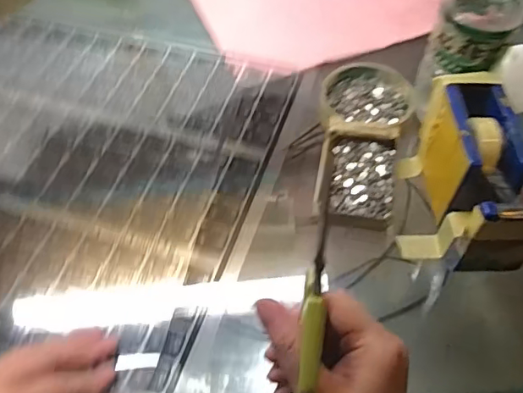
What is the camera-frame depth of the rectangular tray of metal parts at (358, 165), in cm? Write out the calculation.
Opposite edges: (362, 121), (350, 224)
Physical size parallel to the image plane ≈ 8.5 cm
Size in the image = √((362 − 350)² + (224 − 121)²) = 104 px
Focal length ≈ 540 px
Distance from the camera = focal length × physical size / size in the image = 540 × 8.5 / 104 = 44.1 cm
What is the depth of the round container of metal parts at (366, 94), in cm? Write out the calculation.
Opposite edges: (321, 94), (412, 94)
Physical size parallel to the image plane ≈ 8.4 cm
Size in the image = 412 − 321 = 91 px
Distance from the camera = focal length × physical size / size in the image = 540 × 8.4 / 91 = 49.8 cm
